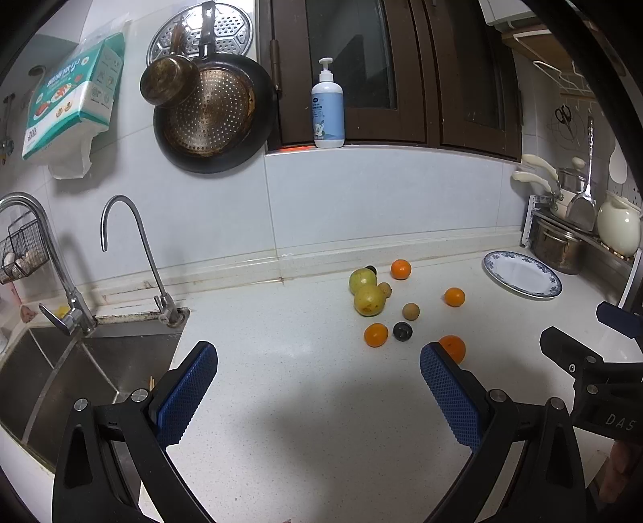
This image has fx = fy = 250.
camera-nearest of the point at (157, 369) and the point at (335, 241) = point at (157, 369)
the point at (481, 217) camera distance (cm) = 51.5
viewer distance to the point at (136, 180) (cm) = 35.3
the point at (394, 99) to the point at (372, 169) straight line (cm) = 19.3
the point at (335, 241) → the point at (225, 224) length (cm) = 21.7
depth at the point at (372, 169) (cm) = 42.8
